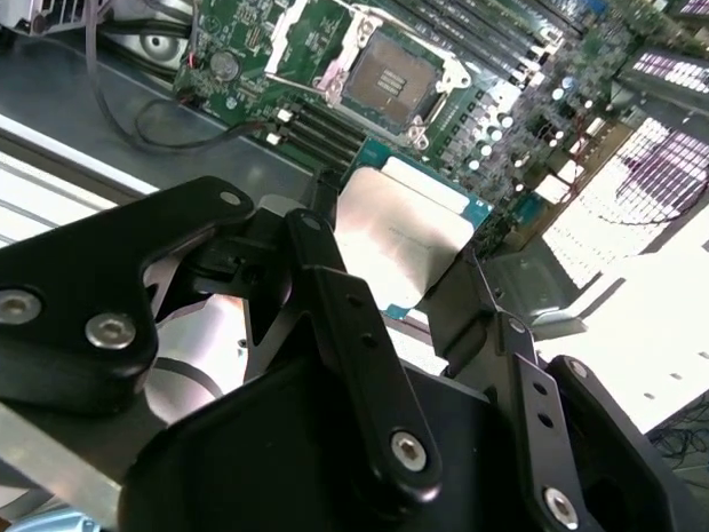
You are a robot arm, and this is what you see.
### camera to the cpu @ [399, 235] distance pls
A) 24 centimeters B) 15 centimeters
B

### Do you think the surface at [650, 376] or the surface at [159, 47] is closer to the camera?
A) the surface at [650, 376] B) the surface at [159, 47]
B

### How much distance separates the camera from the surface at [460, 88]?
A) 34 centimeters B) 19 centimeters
A

